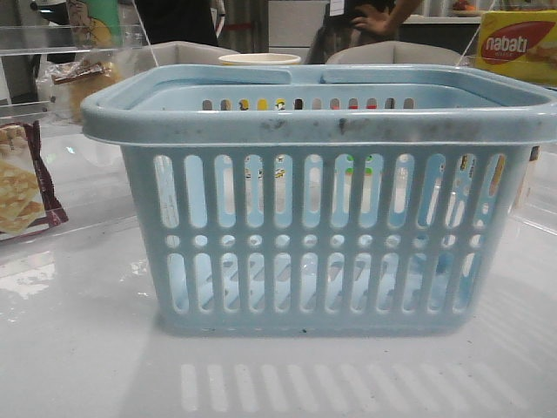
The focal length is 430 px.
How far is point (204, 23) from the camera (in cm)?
224.5
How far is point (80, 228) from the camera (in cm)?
51.1
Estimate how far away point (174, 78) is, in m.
0.43
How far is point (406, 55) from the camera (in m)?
1.14
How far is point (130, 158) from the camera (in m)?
0.28
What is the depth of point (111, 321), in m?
0.36
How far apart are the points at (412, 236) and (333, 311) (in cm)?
8.3
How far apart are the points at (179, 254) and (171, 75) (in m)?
0.21
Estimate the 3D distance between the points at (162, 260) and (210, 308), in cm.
5.3
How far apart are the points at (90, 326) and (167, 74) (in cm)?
24.4
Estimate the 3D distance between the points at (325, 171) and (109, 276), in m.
0.26
